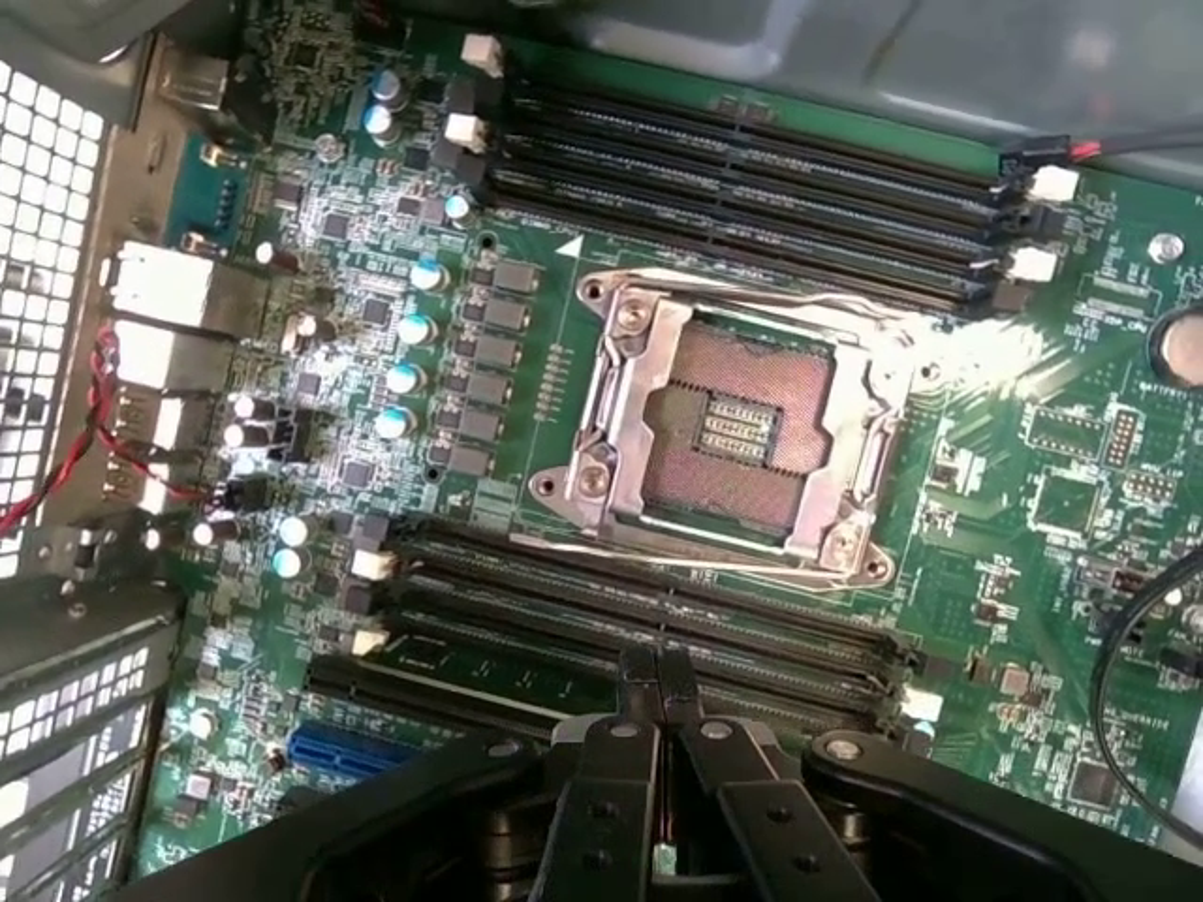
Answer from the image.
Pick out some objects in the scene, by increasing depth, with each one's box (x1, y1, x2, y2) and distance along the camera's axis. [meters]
- black cable: [1090, 547, 1203, 849], 0.173 m
- red and black wire: [0, 325, 205, 537], 0.183 m
- black cable: [1000, 118, 1203, 173], 0.186 m
- green motherboard: [135, 2, 1203, 874], 0.198 m

